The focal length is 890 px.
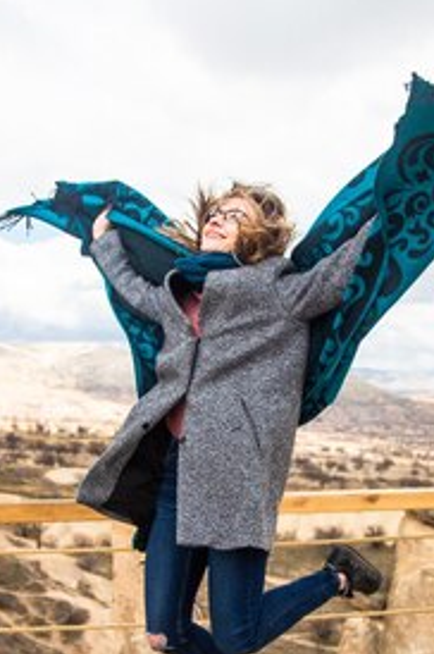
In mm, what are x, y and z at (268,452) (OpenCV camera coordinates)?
(137, 334, 2338)

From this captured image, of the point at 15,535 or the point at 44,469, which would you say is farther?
the point at 44,469

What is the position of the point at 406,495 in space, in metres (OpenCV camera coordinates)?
(0.78, 0.69, 3.58)

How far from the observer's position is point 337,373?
2.51 m

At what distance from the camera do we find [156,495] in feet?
8.38

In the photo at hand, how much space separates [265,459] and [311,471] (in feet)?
193

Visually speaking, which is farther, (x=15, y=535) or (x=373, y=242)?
(x=15, y=535)

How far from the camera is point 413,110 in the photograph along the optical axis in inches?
90.7

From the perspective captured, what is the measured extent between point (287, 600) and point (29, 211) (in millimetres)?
1515

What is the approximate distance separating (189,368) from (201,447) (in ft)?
0.73

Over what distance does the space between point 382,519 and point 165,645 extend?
140 ft

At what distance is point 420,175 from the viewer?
7.71ft

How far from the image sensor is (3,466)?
158 feet

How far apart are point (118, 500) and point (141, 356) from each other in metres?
0.48

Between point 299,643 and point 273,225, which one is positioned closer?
point 273,225

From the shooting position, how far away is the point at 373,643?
8.43m

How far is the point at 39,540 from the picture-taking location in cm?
3274

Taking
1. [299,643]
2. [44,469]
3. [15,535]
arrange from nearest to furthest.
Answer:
[299,643]
[15,535]
[44,469]

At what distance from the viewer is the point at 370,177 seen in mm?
2433

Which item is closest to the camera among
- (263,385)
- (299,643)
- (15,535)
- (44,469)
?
(263,385)

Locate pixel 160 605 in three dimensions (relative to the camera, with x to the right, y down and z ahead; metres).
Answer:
(-0.16, 0.78, 2.42)

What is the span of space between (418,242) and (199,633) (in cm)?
129

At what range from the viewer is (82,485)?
2.49 m
